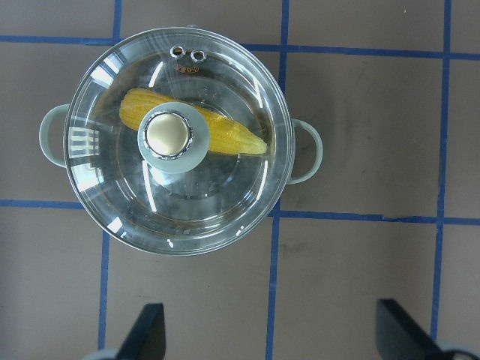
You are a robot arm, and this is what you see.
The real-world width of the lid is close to 24 cm.
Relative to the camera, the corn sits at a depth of 41 cm.
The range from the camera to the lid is 31 cm.
